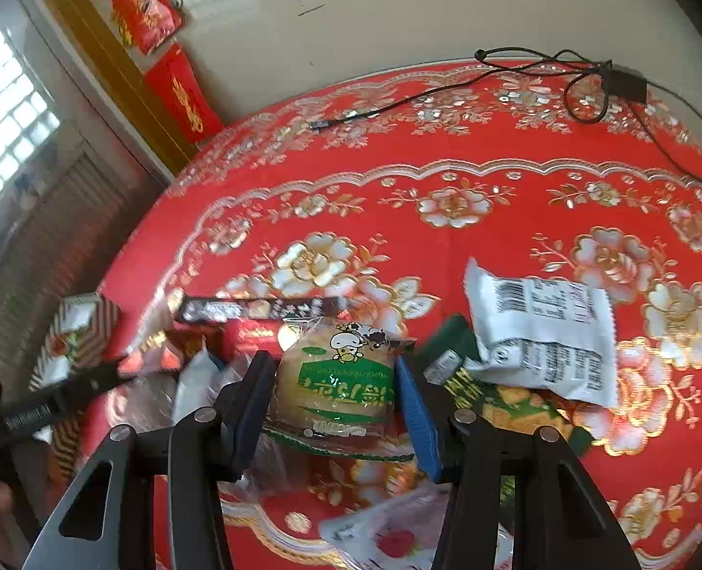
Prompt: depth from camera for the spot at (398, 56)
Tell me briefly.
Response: 39.2 centimetres, roughly.

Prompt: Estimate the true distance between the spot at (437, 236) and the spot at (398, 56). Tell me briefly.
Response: Approximately 41.6 centimetres.

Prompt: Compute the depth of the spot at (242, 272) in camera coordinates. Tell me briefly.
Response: Estimated at 22.9 centimetres.

